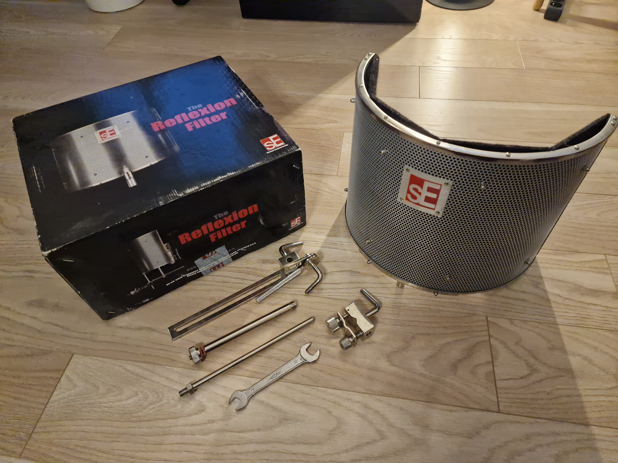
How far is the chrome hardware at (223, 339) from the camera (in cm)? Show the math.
Opposite edges: (188, 355), (296, 307)
True span ≈ 20.5 cm
Span in pixels = √((296 − 188)² + (355 − 307)²) = 118 px
Focal length ≈ 410 px
Distance from the camera = focal length × true span / span in pixels = 410 × 20.5 / 118 = 71.2 cm
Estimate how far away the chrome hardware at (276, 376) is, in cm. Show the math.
Opposite edges: (235, 408), (320, 352)
True span ≈ 16.7 cm
Span in pixels = √((320 − 235)² + (408 − 352)²) = 102 px
Distance from the camera = focal length × true span / span in pixels = 410 × 16.7 / 102 = 67.1 cm
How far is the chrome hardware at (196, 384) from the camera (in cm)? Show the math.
Opposite edges: (178, 393), (314, 319)
True span ≈ 26.1 cm
Span in pixels = √((314 − 178)² + (393 − 319)²) = 155 px
Distance from the camera = focal length × true span / span in pixels = 410 × 26.1 / 155 = 69.0 cm
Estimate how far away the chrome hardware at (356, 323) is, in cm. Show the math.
Opposite edges: (339, 341), (380, 305)
True span ≈ 9.7 cm
Span in pixels = √((380 − 339)² + (341 − 305)²) = 55 px
Distance from the camera = focal length × true span / span in pixels = 410 × 9.7 / 55 = 72.3 cm
